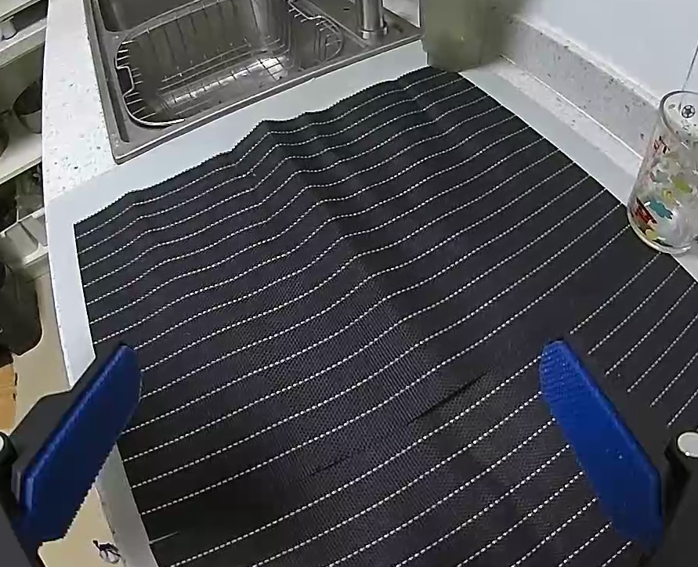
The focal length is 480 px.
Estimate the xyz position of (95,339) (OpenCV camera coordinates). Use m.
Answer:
(-0.202, 0.051, 0.347)

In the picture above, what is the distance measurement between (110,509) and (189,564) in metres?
0.069

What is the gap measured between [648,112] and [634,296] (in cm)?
17.9

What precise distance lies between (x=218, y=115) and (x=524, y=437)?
1.390 feet

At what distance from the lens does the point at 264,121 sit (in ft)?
1.441

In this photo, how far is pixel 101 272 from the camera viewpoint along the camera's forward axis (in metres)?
0.380

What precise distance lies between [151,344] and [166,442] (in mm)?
79

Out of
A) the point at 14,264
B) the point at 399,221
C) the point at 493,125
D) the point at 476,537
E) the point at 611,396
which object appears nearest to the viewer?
the point at 611,396

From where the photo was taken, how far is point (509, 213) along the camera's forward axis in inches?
14.89

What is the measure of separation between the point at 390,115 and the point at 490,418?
0.995ft

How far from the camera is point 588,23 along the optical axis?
0.375m

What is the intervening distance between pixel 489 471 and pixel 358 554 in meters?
0.093

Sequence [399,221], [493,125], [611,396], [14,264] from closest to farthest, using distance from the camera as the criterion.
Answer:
[611,396] → [399,221] → [493,125] → [14,264]

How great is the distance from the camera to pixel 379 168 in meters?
0.416

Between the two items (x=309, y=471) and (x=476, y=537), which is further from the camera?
(x=309, y=471)

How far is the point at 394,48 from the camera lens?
0.524 m

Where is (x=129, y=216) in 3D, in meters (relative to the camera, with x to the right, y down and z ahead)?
(-0.204, -0.057, 0.411)

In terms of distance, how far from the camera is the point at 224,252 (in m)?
0.381

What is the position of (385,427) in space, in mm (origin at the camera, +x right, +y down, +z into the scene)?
(23, 93, 298)

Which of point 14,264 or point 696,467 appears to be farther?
point 14,264

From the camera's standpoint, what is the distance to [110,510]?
0.275 metres

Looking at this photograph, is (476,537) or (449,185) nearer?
(476,537)

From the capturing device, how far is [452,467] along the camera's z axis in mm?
279
